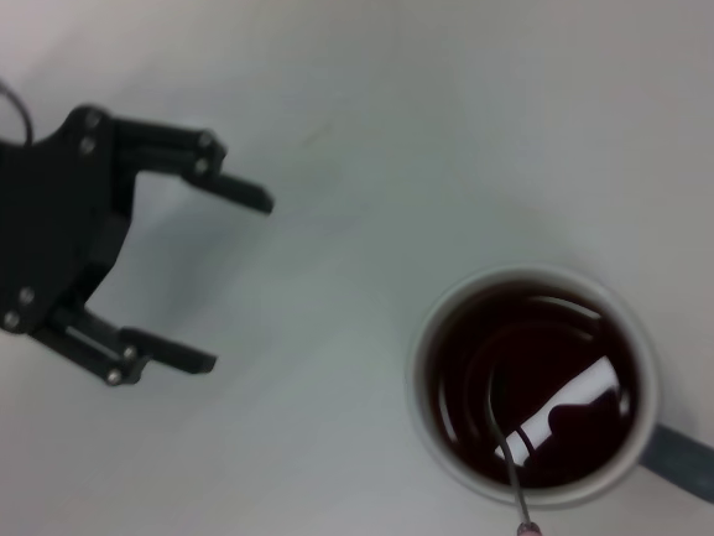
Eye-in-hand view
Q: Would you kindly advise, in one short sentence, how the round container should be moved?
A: Please grip it by its handle and keep it level, moving slowly to avoid spills.
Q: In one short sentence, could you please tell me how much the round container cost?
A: I'm sorry, but I can't tell its price from a photo.
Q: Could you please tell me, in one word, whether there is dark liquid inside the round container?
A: Yes
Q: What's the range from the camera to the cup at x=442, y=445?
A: 245 mm
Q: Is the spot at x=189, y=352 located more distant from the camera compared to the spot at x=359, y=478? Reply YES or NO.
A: NO
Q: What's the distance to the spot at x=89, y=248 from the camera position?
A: 248 mm
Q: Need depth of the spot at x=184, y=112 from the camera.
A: 396 mm
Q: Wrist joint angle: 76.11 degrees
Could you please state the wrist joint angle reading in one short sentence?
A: The wrist joint angle is 76.11 degrees.
